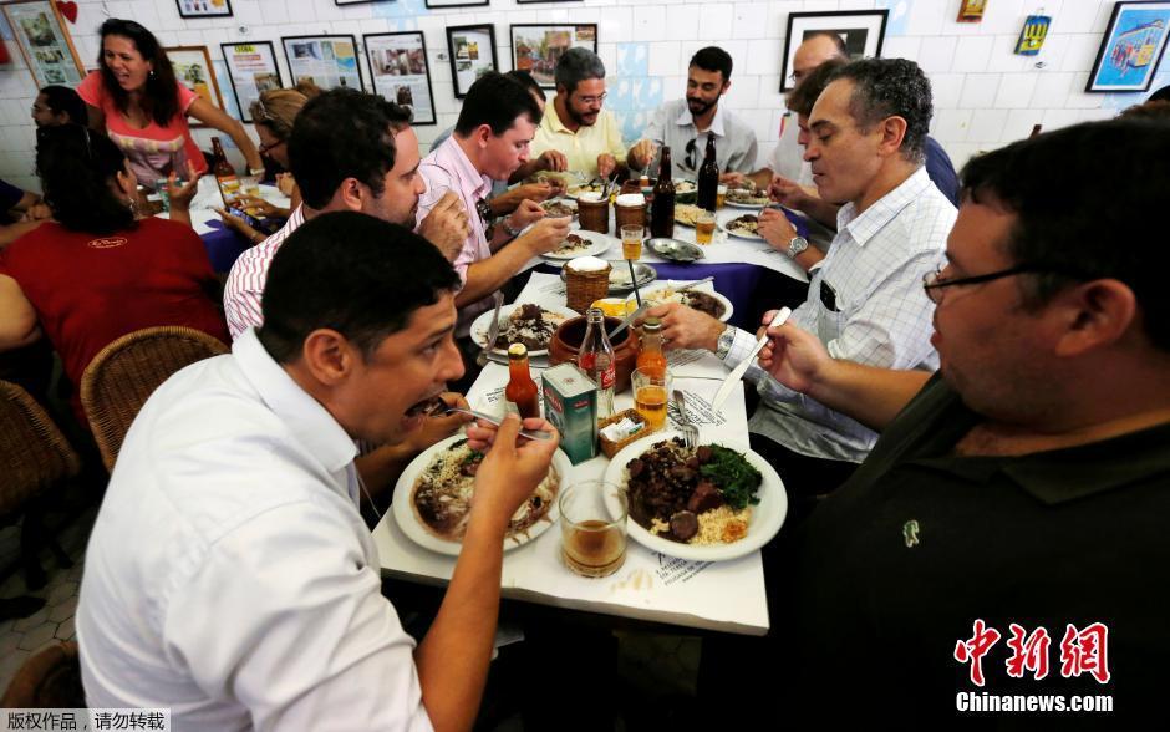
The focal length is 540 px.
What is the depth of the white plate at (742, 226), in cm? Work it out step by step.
Opposite edges: (718, 226), (757, 226)
Real size ≈ 24.4 cm
Size in pixels = 757 - 718 = 39 px
Distance = focal length × real size / size in pixels = 540 × 24.4 / 39 = 337.8 cm
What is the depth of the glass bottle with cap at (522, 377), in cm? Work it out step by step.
Opposite edges: (517, 342), (524, 418)
Real size ≈ 22.4 cm
Size in pixels = √((524 - 517)² + (418 - 342)²) = 76 px
Distance = focal length × real size / size in pixels = 540 × 22.4 / 76 = 159.2 cm
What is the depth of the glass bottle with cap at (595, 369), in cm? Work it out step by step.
Opposite edges: (593, 307), (600, 420)
Real size ≈ 34.2 cm
Size in pixels = √((600 - 593)² + (420 - 307)²) = 113 px
Distance = focal length × real size / size in pixels = 540 × 34.2 / 113 = 163.4 cm
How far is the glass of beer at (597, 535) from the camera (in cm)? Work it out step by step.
Opposite edges: (592, 479), (592, 578)
Real size ≈ 22.0 cm
Size in pixels = 578 - 479 = 99 px
Distance = focal length × real size / size in pixels = 540 × 22.0 / 99 = 120.0 cm
